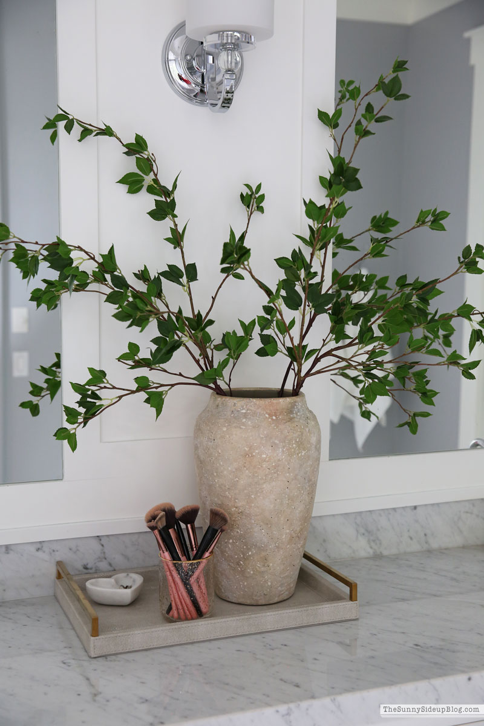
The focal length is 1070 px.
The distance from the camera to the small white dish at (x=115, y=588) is 1613 mm.
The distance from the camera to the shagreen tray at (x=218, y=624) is 1530 mm.
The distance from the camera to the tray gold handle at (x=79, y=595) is 1553 mm.
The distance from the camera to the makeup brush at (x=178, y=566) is 1509 mm.
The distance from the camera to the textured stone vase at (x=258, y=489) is 1536 mm.
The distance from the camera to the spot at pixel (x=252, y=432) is 1533 mm.
